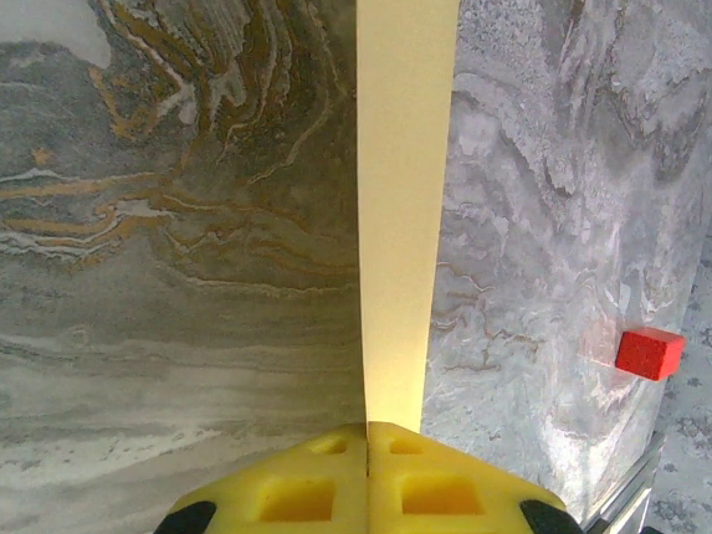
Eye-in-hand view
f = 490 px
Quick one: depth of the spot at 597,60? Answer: 0.225 m
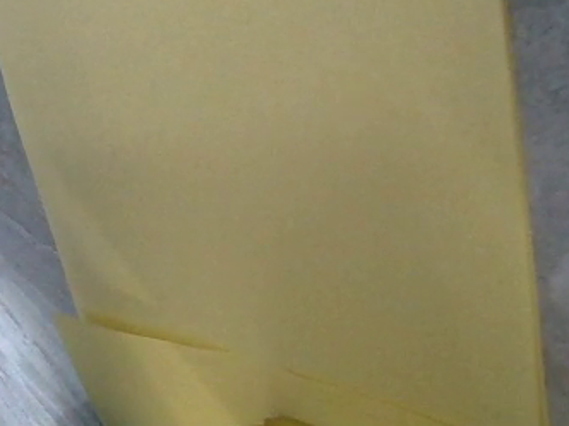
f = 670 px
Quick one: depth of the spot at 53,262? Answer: 0.144 m
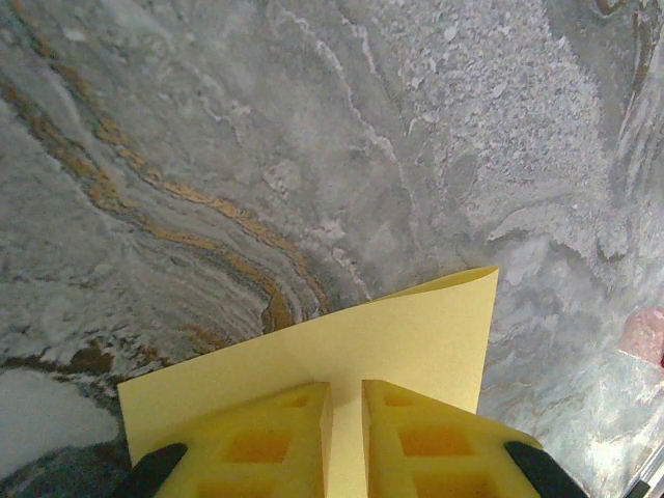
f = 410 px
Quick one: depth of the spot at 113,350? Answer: 0.062 m
